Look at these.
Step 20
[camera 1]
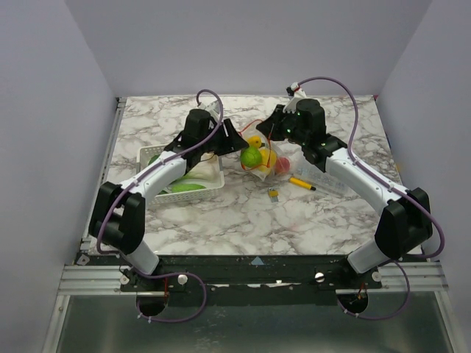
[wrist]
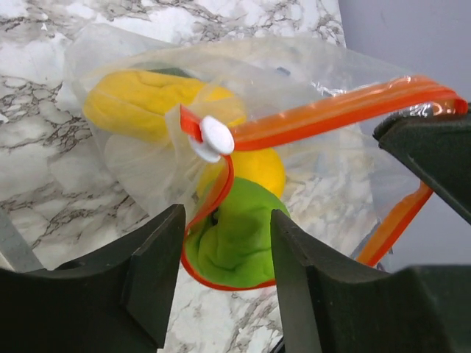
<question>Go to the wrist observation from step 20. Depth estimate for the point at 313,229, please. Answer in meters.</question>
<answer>It's 0.529 meters away.</answer>
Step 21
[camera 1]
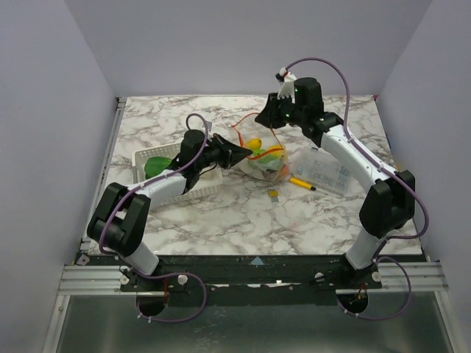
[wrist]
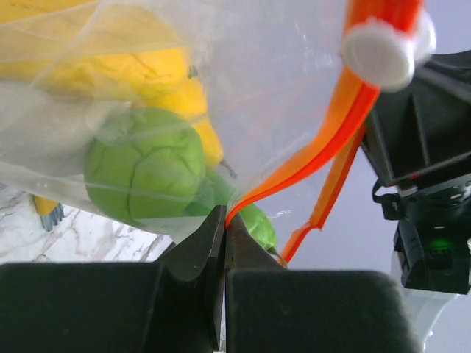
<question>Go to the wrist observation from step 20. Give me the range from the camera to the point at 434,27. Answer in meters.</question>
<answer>Looks like 0.556 meters.</answer>
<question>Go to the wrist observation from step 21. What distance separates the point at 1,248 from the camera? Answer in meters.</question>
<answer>It's 0.234 meters away.</answer>
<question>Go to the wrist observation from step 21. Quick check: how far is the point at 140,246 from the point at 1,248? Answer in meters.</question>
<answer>Approximately 0.273 meters.</answer>
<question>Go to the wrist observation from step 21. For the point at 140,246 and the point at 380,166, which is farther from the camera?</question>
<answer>the point at 140,246</answer>
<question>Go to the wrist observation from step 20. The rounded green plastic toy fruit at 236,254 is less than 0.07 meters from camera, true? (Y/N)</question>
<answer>N</answer>
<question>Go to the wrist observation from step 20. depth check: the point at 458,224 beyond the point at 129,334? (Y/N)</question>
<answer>Y</answer>
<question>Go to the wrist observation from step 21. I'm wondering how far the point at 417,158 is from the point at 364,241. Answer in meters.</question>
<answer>Close to 0.619 meters.</answer>
